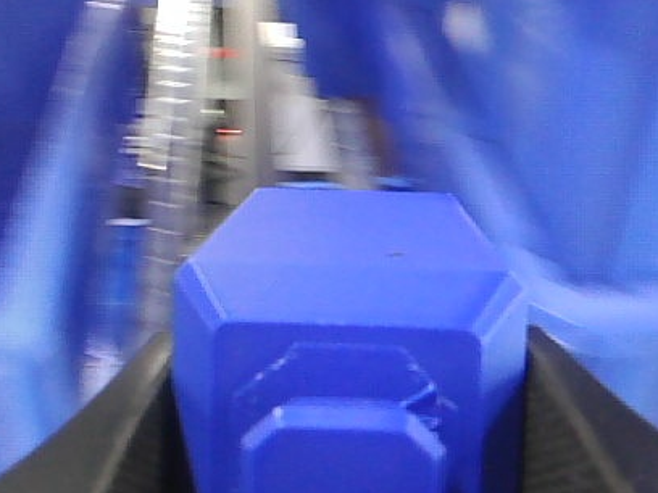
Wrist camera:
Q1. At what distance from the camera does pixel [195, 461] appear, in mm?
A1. 100 mm

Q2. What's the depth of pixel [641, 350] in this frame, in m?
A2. 0.339 m

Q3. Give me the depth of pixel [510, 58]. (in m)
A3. 0.391 m

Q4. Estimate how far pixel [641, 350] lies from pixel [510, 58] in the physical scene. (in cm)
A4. 15.2 cm

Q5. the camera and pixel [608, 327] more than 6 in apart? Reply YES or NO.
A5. YES

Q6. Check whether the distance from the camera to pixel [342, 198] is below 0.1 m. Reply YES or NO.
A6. NO

